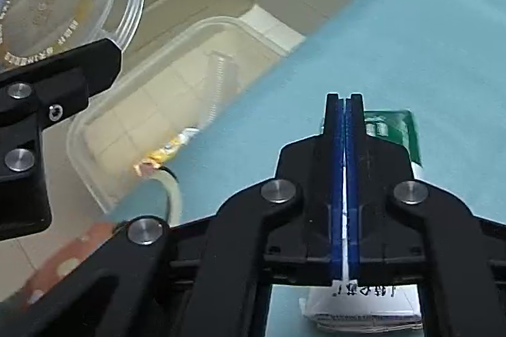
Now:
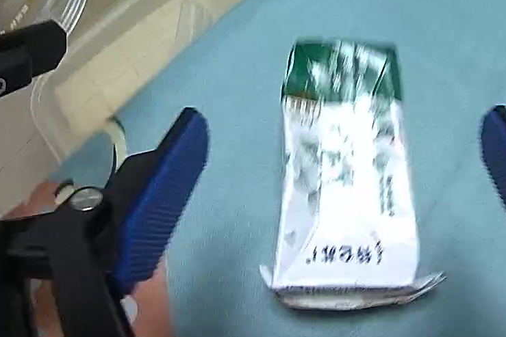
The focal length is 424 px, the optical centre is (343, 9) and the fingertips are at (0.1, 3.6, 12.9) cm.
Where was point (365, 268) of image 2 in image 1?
[382, 300]
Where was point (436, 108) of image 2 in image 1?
[447, 161]
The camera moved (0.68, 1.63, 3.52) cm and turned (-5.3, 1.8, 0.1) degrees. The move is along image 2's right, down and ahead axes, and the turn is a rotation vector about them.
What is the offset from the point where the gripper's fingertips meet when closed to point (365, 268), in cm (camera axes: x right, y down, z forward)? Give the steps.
In image 1: (382, 300)
Lens distortion: too large to triangulate
Estimated depth ≈ 12.1 cm
Right of the camera ≈ 0.7 cm
Down from the camera ≈ 8.6 cm
From the fingertips = (right, down, depth) - fingertips = (0.7, 8.6, 12.1) - (0.1, 3.6, 12.9) = (0.6, 5.0, -0.8) cm
Between the fingers? no
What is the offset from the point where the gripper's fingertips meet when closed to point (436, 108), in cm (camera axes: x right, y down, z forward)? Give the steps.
In image 1: (447, 161)
Lens distortion: too large to triangulate
Estimated depth ≈ 20.5 cm
Right of the camera ≈ 4.7 cm
Down from the camera ≈ 4.9 cm
From the fingertips = (right, down, depth) - fingertips = (4.7, 4.9, 20.5) - (0.1, 3.6, 12.9) = (4.6, 1.3, 7.6) cm
Between the fingers? no
